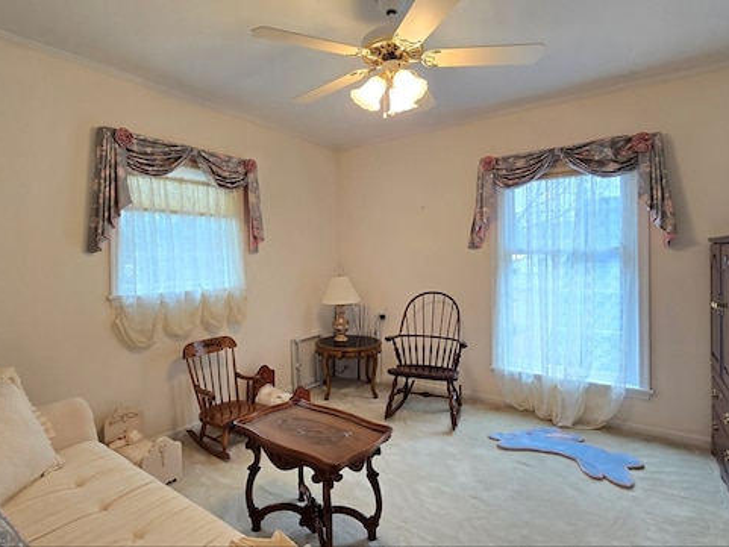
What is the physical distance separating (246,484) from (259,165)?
2611mm

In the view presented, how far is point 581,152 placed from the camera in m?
3.26

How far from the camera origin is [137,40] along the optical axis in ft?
7.36

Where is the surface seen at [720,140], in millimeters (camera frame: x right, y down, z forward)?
(2352, -888, 2945)

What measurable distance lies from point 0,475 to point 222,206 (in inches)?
90.5

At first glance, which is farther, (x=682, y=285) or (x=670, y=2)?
(x=682, y=285)

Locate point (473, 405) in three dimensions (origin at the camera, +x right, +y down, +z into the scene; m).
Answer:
(0.95, 1.17, 3.74)

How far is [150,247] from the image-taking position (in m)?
2.81

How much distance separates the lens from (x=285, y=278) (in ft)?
13.0

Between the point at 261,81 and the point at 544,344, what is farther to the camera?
the point at 544,344

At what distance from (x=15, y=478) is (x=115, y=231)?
1.61 meters

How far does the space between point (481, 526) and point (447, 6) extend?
230cm

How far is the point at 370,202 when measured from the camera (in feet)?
14.6

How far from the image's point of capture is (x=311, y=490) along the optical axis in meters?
2.38

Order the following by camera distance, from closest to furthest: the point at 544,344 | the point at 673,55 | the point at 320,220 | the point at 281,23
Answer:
the point at 281,23, the point at 673,55, the point at 544,344, the point at 320,220

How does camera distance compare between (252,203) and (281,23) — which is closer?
(281,23)

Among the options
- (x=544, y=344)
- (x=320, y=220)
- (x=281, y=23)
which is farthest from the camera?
(x=320, y=220)

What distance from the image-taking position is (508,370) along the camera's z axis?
3.69 meters

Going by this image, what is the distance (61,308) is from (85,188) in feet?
2.50

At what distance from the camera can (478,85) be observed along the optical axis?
3.07m

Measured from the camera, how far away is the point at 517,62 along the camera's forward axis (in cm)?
199

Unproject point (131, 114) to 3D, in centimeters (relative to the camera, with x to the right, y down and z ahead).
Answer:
(-160, -109, 269)

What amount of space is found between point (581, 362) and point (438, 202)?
5.96ft
